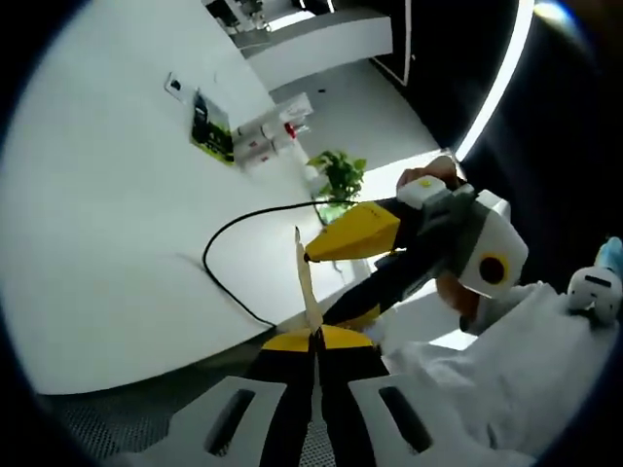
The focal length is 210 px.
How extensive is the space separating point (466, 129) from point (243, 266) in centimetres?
322.2

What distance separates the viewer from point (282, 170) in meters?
0.749

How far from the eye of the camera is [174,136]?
0.218 meters

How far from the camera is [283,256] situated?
48.1 centimetres

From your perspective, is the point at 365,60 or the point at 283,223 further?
the point at 365,60

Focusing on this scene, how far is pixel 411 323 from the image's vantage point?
7.292 feet

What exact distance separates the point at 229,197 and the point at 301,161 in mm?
1050

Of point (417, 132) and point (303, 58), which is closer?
point (303, 58)

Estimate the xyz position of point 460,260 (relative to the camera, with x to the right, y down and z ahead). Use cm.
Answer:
(12.2, 2.3, 14.1)

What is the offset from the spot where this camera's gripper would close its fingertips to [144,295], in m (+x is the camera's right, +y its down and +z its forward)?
(-0.147, 0.004, 0.004)

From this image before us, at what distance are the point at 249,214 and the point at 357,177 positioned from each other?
1009 mm

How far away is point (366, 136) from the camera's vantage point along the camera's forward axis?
2700 mm

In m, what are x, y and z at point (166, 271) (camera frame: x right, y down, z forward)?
(-0.148, 0.038, 0.165)

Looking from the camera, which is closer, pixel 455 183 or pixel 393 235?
pixel 393 235

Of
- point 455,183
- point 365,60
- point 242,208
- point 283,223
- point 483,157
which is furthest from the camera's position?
point 365,60

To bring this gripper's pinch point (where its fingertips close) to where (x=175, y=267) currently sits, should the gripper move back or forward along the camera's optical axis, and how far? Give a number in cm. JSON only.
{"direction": "forward", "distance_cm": 5.4}

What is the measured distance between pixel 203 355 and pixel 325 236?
0.607ft

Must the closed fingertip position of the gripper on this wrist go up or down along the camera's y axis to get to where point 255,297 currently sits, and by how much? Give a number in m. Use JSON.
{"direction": "down", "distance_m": 0.050}

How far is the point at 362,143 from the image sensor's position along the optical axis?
2703 mm

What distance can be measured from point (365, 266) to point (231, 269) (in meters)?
2.410

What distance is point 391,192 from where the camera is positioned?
2.541 meters

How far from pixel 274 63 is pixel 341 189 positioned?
2229mm

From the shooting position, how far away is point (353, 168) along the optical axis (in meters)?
1.226

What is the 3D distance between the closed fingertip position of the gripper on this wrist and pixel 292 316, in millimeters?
309

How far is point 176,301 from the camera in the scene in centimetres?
16.3

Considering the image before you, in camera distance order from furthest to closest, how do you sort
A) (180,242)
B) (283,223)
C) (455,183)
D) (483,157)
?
(483,157) → (283,223) → (180,242) → (455,183)

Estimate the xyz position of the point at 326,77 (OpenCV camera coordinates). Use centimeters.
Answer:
(20.5, -281.3, 294.3)
